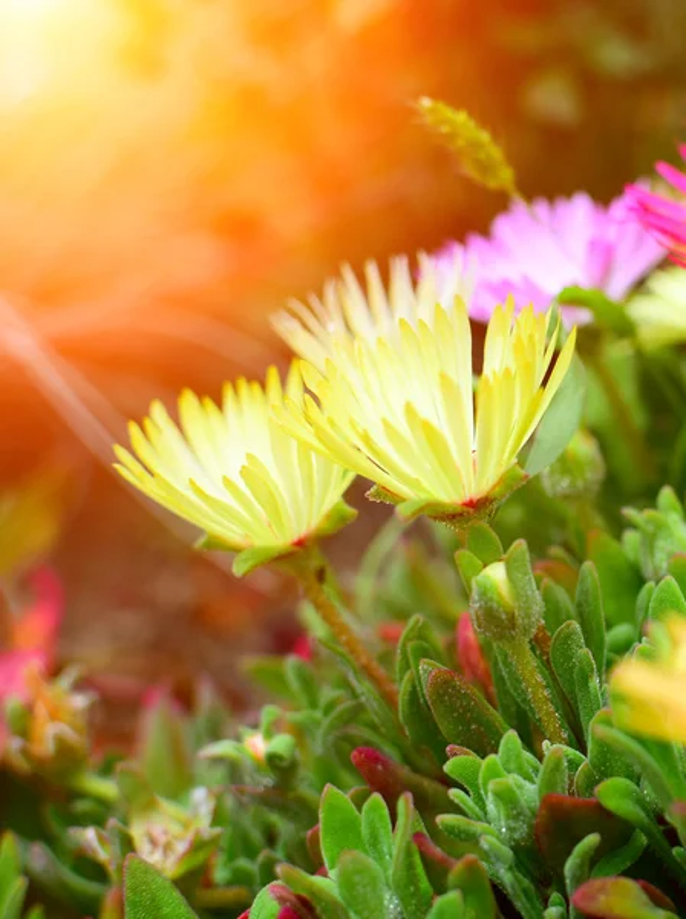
Q1. How long would the green seed spike be if I held it up to a ruler? Use centimeters. Roughly is fine.
A1. 2 centimeters

Q2. What is the maximum extent of the yellow flower located at (435, 406)? Use centimeters. Roughly is fine.
A2. 4 centimeters

Q3. Measure how far the green stem located at (336, 619) and the yellow flower located at (435, 406) are from each other. Use centimeters. Roughly is fine.
A3. 4 centimeters

Q4. Distance from camera: which is greater, the green seed spike or the pink flower located at (555, 253)?
A4. the pink flower

